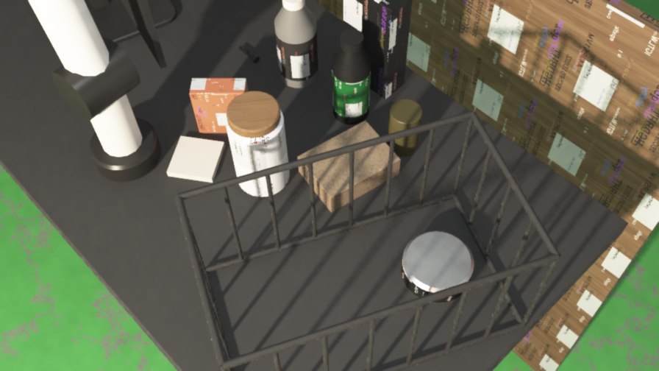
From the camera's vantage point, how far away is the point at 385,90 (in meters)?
1.025

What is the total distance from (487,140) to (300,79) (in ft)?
1.170

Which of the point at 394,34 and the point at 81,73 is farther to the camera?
the point at 394,34

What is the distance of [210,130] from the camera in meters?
1.007

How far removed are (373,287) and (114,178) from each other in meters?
0.378

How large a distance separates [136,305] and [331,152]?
310 millimetres

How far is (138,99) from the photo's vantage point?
3.445ft

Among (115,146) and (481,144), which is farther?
(481,144)

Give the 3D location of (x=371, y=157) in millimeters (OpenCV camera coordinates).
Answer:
(55, -36, 938)

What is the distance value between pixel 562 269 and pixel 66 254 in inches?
58.83

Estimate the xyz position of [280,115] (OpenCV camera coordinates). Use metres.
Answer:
(-0.059, -0.084, 0.858)

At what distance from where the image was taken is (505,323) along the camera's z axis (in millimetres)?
841

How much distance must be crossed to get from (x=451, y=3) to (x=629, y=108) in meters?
0.339

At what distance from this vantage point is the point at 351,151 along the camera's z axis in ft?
2.546

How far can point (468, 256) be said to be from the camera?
852 millimetres

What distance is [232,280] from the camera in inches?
34.59

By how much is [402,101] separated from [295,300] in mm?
296

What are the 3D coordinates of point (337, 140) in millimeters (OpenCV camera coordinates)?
(11, -61, 955)

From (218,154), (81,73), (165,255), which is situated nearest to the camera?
(81,73)

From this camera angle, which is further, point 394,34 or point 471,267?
point 394,34

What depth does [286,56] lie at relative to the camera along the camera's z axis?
1.007m

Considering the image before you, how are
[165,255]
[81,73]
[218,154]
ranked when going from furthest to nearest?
1. [218,154]
2. [165,255]
3. [81,73]

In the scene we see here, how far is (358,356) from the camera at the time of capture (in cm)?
82.1
